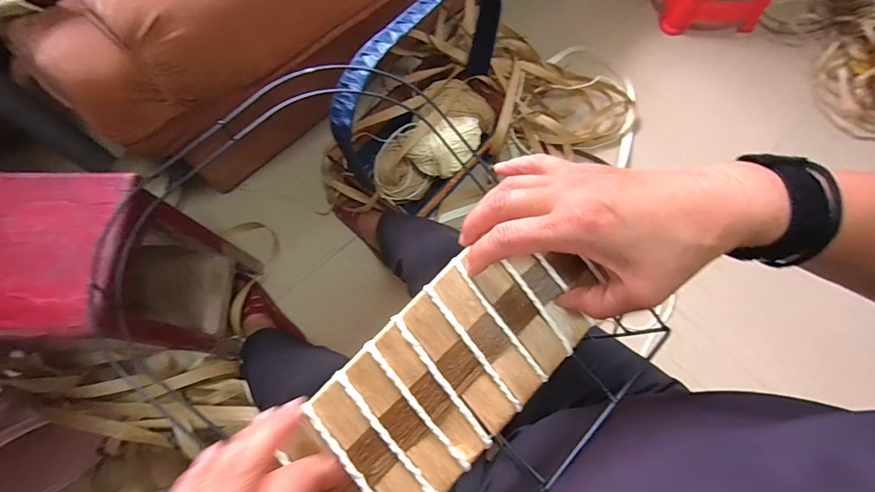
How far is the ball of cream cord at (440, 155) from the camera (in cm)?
86.3
